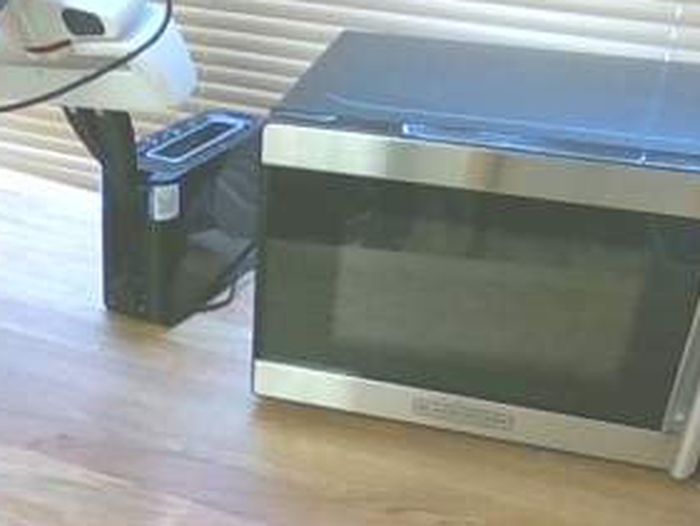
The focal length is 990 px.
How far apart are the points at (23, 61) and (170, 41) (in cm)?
13.6
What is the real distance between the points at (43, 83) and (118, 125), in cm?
6.7
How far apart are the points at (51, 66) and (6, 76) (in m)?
0.055
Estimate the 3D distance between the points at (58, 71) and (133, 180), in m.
0.123
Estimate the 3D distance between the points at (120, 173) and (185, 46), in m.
0.156
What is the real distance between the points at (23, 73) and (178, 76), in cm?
14.2
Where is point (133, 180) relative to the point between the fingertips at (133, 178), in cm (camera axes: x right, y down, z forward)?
0.1, 0.5, -1.6
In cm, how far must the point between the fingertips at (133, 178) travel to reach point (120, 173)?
2.0
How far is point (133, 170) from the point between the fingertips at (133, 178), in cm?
2.1
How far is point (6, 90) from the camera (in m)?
0.812
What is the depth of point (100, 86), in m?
0.753
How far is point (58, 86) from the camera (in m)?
0.776
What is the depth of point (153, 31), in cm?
69.6
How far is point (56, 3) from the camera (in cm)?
67.9
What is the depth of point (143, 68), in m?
0.715
